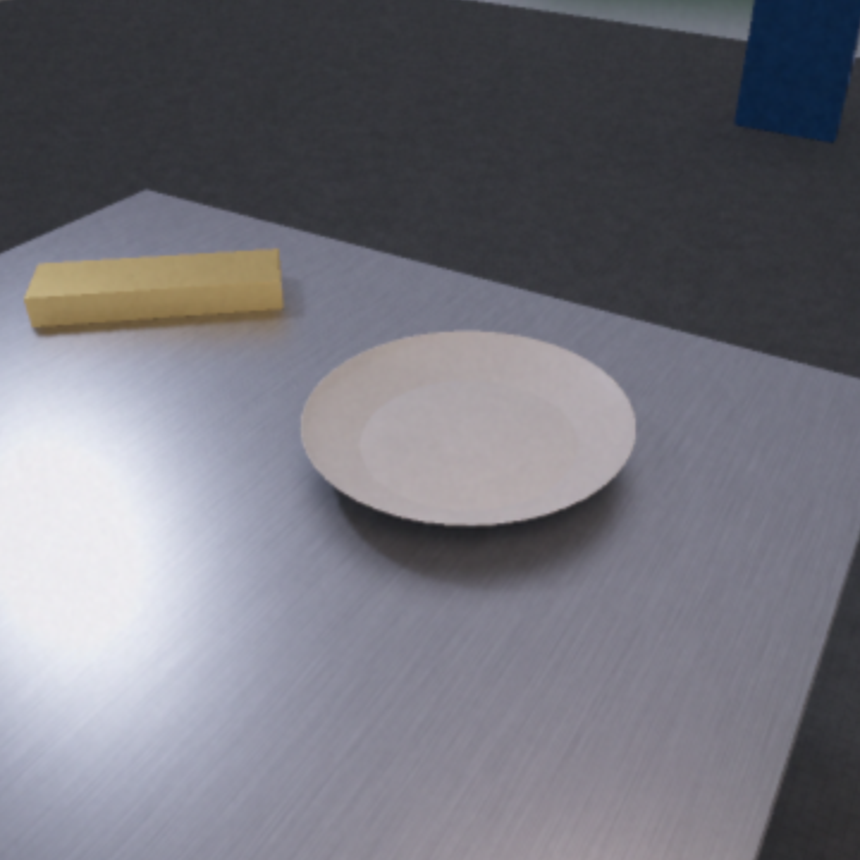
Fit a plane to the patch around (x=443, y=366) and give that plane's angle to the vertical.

63 degrees.

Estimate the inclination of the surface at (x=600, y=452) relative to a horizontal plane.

28 degrees.

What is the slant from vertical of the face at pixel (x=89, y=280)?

90 degrees.

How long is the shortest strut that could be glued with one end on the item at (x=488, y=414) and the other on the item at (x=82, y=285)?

16.7 centimeters.

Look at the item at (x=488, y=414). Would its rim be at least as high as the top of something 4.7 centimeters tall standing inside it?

Nope.

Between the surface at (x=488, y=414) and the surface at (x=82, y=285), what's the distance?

44.7 centimeters.

